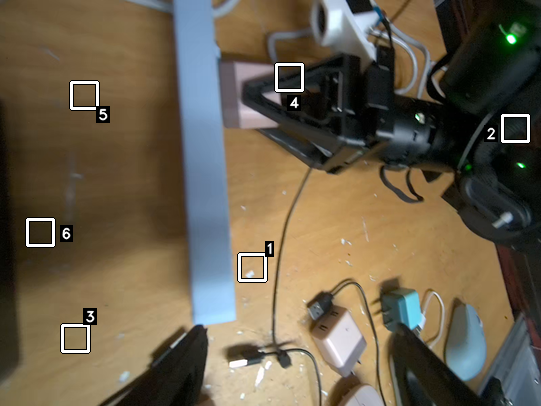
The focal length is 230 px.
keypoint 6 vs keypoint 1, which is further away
Keypoint 1.
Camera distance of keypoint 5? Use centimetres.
17.5 centimeters.
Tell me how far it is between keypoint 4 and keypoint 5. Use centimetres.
14.4 centimeters.
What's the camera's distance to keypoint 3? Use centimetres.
15.5 centimeters.
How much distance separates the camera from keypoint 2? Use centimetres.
13.5 centimeters.
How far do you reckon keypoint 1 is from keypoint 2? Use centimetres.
21.9 centimeters.
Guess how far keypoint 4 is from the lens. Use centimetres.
16.8 centimeters.
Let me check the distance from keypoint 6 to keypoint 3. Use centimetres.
6.5 centimeters.
